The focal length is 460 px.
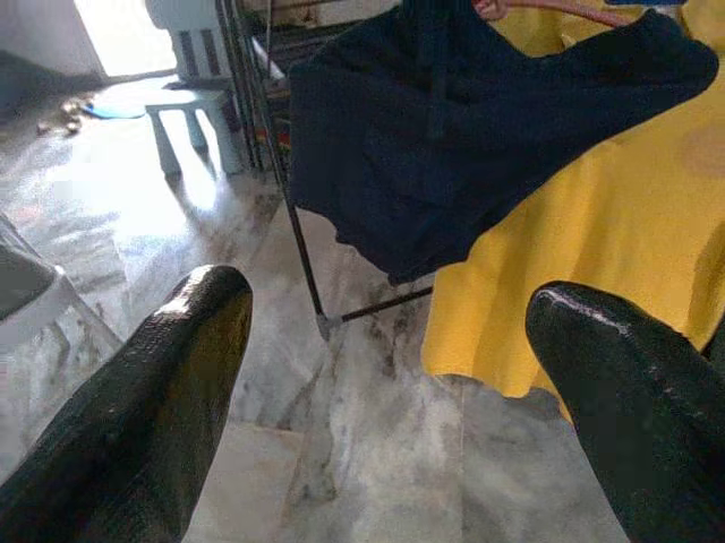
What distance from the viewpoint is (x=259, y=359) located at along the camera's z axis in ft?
3.377

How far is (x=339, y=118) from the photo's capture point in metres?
0.482

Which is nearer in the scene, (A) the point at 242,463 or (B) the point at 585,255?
(B) the point at 585,255

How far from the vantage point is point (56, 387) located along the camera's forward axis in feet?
3.304

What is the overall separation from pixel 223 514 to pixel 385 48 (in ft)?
2.547

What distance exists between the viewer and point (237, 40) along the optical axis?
3.636ft

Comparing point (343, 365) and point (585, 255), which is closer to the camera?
point (585, 255)

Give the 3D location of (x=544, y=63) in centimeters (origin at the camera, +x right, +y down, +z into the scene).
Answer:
(15.2, -17.9, 39.3)

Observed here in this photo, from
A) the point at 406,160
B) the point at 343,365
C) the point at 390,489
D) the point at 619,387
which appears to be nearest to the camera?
the point at 619,387

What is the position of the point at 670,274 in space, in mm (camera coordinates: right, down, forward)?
(373, 3, 565)

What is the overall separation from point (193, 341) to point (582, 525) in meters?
0.865

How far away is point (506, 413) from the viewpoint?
0.892m

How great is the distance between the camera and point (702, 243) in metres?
0.526

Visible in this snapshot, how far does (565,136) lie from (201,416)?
0.396 metres

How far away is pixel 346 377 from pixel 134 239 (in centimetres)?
86.6

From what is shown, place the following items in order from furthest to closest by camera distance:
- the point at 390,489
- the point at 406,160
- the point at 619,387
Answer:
the point at 390,489 → the point at 406,160 → the point at 619,387

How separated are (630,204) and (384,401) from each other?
1.914 feet

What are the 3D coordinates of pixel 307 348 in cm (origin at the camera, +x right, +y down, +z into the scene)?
(-13.5, 17.5, 104.1)

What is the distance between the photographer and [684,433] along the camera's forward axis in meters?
0.060

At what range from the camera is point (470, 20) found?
1.247 feet

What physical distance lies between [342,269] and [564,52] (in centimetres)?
89.5

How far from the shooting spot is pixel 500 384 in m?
0.775

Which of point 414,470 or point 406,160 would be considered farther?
point 414,470
